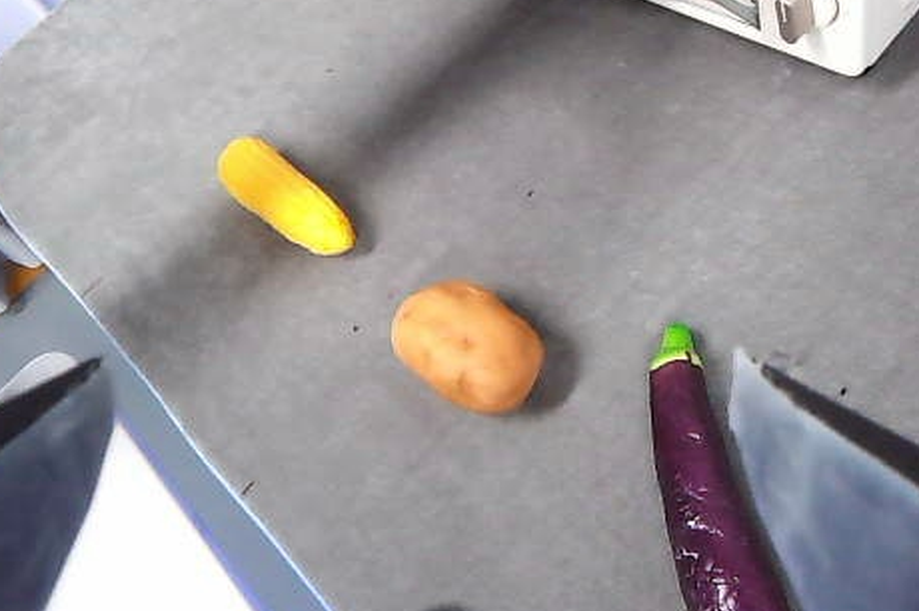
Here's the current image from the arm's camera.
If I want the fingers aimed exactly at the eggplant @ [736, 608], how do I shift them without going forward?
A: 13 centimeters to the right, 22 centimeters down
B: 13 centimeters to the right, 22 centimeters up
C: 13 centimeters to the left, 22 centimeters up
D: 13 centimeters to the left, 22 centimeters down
A: 13 centimeters to the right, 22 centimeters down

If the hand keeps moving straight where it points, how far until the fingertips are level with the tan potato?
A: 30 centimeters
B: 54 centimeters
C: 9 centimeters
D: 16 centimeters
A: 30 centimeters

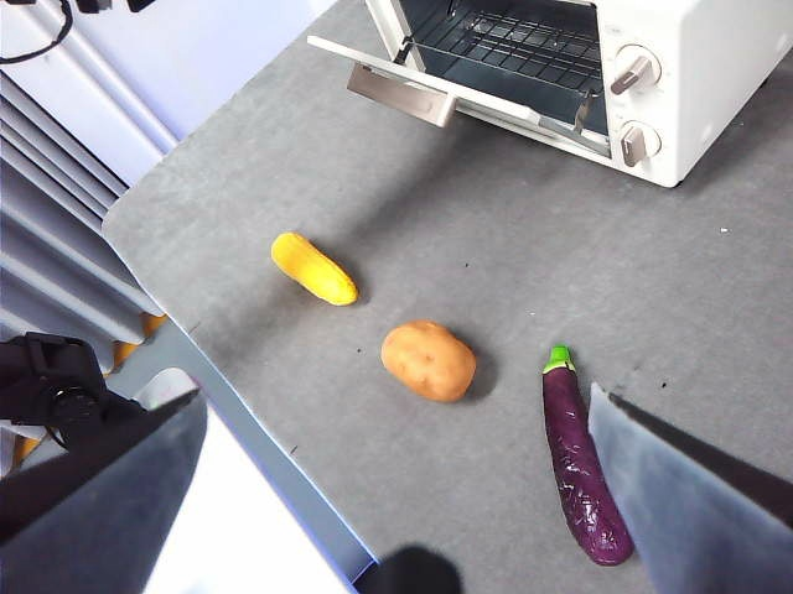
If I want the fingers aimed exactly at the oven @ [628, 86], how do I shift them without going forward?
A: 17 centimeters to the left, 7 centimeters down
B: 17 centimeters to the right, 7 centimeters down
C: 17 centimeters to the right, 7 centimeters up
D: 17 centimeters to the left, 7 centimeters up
C: 17 centimeters to the right, 7 centimeters up

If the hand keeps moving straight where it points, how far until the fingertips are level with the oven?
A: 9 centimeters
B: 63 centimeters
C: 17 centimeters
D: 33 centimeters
D: 33 centimeters

